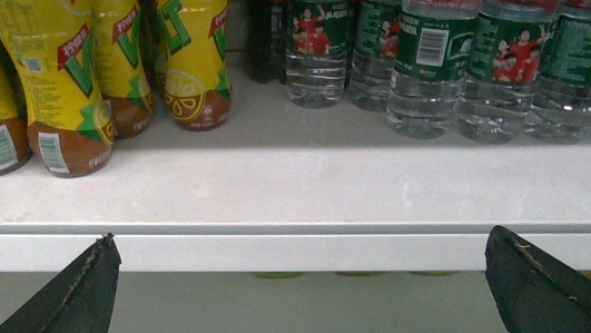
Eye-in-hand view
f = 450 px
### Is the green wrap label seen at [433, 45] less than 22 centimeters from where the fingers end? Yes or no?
no

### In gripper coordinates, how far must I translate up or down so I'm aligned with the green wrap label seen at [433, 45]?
down 4.2 centimeters

